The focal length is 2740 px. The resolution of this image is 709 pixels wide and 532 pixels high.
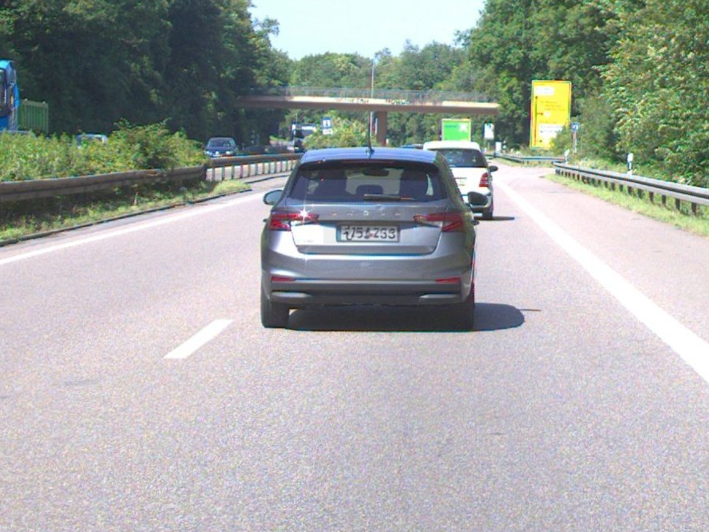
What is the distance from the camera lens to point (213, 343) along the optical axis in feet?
66.9

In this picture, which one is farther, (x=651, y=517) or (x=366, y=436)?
(x=366, y=436)

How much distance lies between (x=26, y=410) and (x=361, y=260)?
17.1ft

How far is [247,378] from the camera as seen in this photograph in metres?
17.3

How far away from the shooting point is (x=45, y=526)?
10842 mm

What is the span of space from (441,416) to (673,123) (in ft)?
187

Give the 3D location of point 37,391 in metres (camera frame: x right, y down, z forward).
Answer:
(-1.89, 0.74, 16.54)

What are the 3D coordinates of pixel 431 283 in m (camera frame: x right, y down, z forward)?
(0.57, 0.13, 20.22)

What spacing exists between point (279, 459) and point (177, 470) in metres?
0.62

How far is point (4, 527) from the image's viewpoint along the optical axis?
1084 cm

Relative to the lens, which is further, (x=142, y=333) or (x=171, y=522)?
(x=142, y=333)

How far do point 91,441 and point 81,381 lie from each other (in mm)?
3456

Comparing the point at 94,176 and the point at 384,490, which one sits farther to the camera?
the point at 94,176

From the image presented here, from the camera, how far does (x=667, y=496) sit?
466 inches

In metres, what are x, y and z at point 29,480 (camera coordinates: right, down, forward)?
(-1.45, 0.95, 12.39)

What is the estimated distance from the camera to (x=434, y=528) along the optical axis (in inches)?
426

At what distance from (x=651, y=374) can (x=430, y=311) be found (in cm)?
260

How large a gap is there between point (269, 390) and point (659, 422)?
2842mm

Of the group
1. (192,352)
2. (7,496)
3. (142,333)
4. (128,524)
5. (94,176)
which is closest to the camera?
(128,524)

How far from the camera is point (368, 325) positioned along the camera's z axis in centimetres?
2261

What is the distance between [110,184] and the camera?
2066 inches

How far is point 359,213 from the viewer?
20276mm

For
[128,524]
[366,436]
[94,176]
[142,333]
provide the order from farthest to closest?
[94,176]
[142,333]
[366,436]
[128,524]
